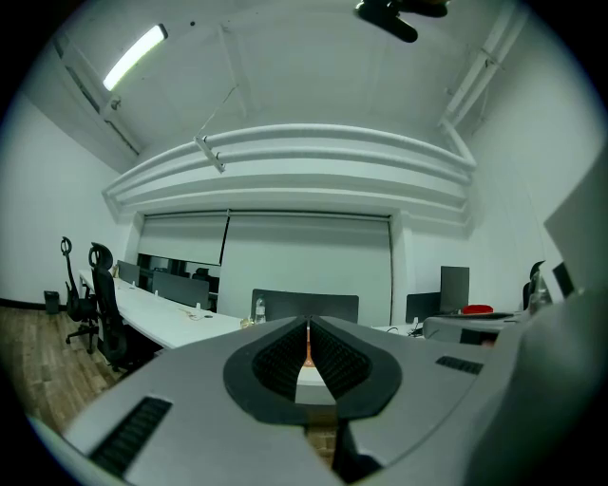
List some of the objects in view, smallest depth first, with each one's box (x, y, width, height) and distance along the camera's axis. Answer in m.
- clear plastic bottle: [255, 295, 11, 30], 0.968 m
- white roller blind: [218, 215, 173, 111], 1.422 m
- black office chair: [192, 268, 16, 13], 1.472 m

